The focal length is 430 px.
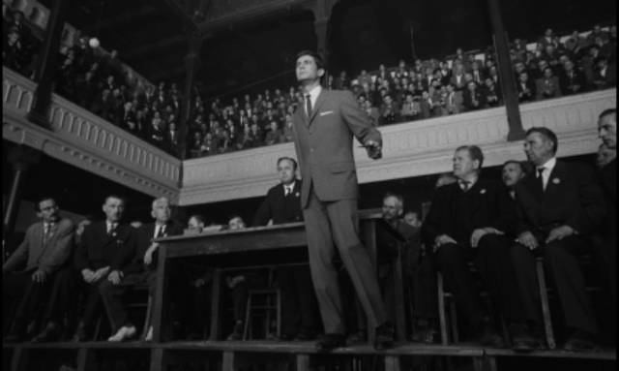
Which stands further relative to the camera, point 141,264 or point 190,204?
point 190,204

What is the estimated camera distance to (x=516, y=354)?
188cm

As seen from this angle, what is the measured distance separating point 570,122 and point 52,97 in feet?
25.8

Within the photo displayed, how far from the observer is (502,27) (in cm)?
743

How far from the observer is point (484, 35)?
9883 mm

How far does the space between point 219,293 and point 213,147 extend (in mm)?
6169

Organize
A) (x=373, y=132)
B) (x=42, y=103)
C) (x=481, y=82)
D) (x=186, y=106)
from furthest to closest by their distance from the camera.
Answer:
(x=186, y=106) → (x=481, y=82) → (x=42, y=103) → (x=373, y=132)

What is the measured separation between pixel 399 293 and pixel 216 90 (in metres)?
10.6

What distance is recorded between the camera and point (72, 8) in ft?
30.5

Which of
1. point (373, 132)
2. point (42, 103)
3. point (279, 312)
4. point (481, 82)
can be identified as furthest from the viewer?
point (481, 82)

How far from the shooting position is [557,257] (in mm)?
2082

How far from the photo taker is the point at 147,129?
8375 mm

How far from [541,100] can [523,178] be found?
17.0ft

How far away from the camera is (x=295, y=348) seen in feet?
7.06

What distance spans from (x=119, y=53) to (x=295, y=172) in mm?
9081

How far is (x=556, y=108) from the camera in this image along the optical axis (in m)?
6.80

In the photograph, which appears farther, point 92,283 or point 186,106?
point 186,106

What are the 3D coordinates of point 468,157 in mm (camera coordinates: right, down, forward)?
(1009, -178, 2750)

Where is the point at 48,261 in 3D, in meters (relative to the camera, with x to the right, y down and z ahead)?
(-2.15, 0.62, 3.58)

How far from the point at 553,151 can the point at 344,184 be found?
1292 mm

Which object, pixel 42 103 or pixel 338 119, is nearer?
pixel 338 119

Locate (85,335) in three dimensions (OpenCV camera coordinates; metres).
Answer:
(-1.68, 1.12, 3.25)

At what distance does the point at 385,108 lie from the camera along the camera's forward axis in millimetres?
7855
